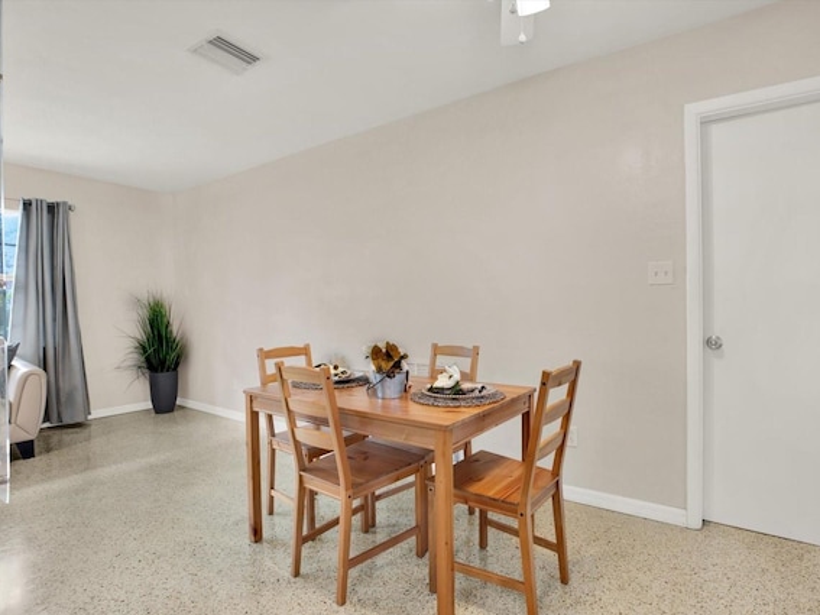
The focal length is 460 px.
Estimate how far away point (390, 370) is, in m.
1.983
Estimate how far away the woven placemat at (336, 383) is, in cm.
226.0
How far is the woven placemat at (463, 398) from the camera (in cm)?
186.3
